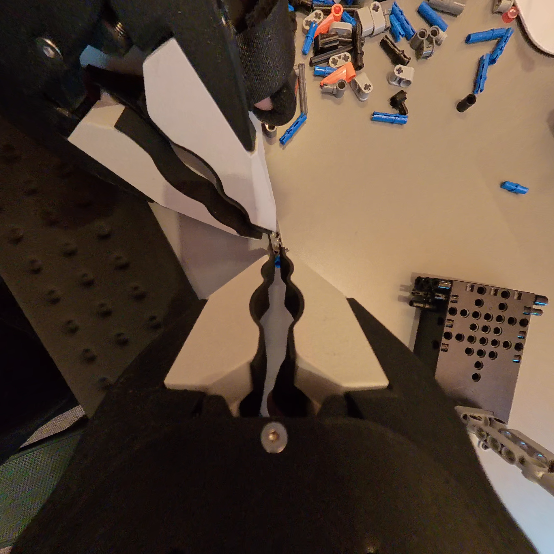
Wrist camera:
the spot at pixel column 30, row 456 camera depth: 10.2 in
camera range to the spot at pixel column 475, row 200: 6.7 in
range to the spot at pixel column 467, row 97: 6.2 in
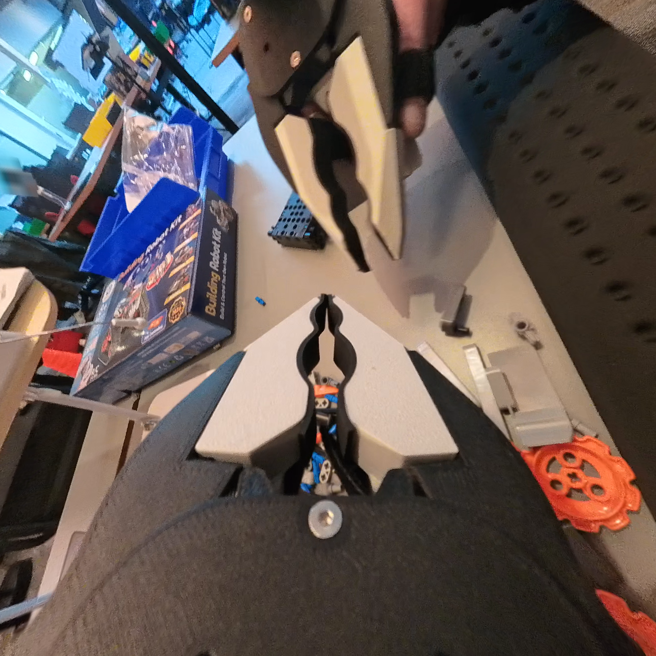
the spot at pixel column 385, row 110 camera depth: 5.1 in
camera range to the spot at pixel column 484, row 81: 8.6 in
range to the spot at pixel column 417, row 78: 5.5 in
